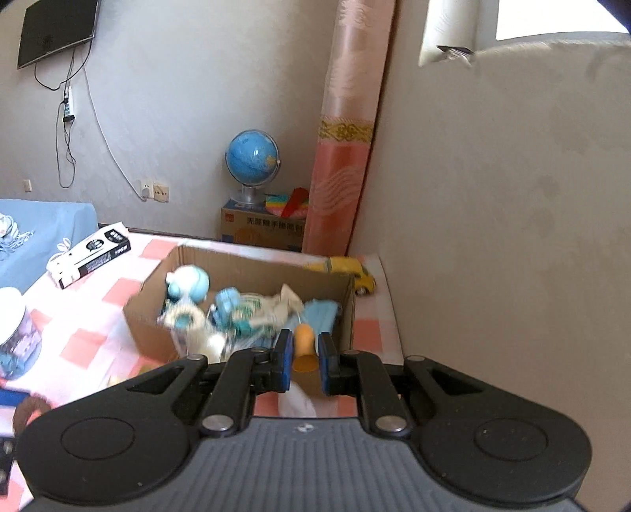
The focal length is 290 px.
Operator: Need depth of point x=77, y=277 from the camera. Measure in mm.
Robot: 361 millimetres
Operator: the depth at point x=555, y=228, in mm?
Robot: 128 millimetres
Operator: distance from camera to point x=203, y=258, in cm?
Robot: 36 centimetres
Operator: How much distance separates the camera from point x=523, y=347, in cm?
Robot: 14 centimetres
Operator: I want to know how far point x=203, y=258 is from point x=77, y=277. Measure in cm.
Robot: 23 centimetres
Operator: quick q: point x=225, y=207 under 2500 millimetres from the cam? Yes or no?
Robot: yes
